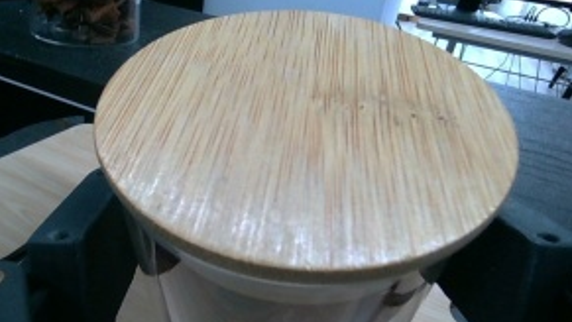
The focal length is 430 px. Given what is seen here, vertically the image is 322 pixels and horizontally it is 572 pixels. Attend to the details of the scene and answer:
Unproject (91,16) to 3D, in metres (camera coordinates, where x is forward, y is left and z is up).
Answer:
(0.210, 0.100, 0.074)

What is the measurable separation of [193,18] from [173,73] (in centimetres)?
26.2

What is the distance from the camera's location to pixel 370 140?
0.070 m

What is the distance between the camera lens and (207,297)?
61 millimetres

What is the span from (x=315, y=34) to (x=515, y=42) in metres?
1.346

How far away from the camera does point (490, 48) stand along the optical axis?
1260 mm

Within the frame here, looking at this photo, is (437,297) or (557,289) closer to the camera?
(557,289)

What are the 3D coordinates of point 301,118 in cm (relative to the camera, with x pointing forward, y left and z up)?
(7.1, -0.2, 0.7)

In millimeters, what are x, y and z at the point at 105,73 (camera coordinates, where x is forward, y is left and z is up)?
(183, 81, 39)

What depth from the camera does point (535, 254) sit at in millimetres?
70

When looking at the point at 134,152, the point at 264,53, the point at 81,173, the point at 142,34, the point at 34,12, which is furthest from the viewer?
the point at 81,173

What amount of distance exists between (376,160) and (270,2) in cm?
163.3

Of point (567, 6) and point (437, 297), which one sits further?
point (567, 6)

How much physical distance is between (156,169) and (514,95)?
26.3 cm

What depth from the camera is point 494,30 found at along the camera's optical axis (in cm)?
137.2

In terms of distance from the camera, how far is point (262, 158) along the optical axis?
0.064 metres

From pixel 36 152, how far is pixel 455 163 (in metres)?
0.535

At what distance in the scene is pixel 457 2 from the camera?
158.8cm

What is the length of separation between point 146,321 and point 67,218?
283 mm

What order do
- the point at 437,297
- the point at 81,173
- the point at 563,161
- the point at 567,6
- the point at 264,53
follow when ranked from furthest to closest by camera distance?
the point at 567,6
the point at 81,173
the point at 437,297
the point at 563,161
the point at 264,53

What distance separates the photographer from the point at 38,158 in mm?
479

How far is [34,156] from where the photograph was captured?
48.0 cm

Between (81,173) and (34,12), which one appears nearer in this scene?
(34,12)
